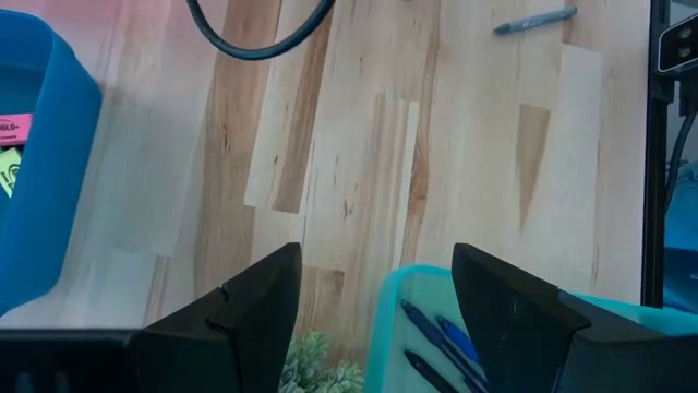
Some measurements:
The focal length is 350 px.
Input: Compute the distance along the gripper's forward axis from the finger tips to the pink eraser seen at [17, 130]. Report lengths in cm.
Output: Close to 15.5 cm.
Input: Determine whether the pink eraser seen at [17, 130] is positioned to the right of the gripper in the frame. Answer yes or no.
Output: No
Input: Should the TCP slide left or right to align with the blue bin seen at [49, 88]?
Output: Looks like left.
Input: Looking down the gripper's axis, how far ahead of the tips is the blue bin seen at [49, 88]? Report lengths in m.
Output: About 0.122 m, forward only.
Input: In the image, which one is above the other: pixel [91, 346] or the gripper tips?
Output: The gripper tips appear above pixel [91, 346] in the image.
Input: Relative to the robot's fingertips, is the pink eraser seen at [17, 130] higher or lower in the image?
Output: In the image, the pink eraser seen at [17, 130] appears higher than the robot's fingertips.
